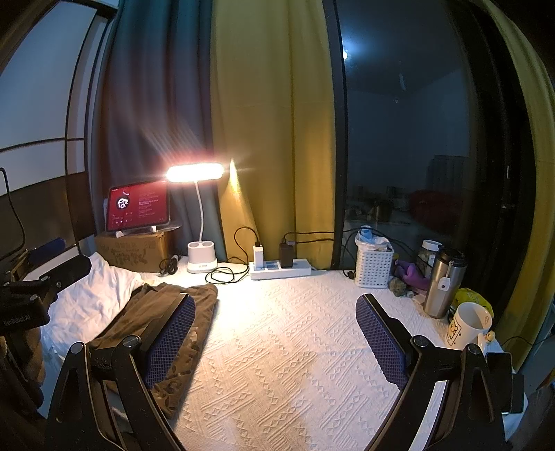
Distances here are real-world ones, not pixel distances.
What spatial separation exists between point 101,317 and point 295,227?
609 millimetres

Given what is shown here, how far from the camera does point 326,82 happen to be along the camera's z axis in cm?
40.2

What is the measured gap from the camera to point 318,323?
0.443 metres

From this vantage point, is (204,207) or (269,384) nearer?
(269,384)

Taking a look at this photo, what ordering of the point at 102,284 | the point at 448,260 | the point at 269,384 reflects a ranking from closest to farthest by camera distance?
the point at 269,384 < the point at 448,260 < the point at 102,284

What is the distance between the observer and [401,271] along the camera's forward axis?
0.540 meters

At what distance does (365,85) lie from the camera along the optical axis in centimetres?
52.4

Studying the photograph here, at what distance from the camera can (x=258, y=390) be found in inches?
11.30

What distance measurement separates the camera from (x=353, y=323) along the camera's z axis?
0.432 metres

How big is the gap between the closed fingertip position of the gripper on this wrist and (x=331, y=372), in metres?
0.290

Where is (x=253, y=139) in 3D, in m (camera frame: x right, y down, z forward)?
(-0.061, -0.259, 0.526)

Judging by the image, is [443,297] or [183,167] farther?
[183,167]

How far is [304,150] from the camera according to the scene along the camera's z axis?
1.728ft

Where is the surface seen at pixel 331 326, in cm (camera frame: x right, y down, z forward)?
(12.1, 19.7, 43.0)

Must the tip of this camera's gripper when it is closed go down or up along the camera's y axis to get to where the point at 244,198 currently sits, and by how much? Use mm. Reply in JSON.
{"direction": "up", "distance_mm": 144}

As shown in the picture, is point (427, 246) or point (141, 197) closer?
point (427, 246)

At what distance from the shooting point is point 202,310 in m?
0.441

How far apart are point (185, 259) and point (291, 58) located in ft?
2.435

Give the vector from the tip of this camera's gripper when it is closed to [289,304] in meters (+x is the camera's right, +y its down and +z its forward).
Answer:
(0.033, 0.132, 0.387)

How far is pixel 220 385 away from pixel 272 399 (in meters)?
0.093

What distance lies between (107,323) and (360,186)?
0.791 metres

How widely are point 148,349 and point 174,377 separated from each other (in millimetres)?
310

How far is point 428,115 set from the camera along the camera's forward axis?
561 mm

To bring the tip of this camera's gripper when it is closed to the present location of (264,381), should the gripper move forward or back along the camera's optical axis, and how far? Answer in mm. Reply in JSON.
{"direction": "forward", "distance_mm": 175}

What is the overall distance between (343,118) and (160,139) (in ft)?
1.828

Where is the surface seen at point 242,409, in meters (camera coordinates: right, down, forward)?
(-0.052, 0.266, 0.249)

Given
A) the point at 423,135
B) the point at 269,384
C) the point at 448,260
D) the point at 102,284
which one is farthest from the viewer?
the point at 423,135
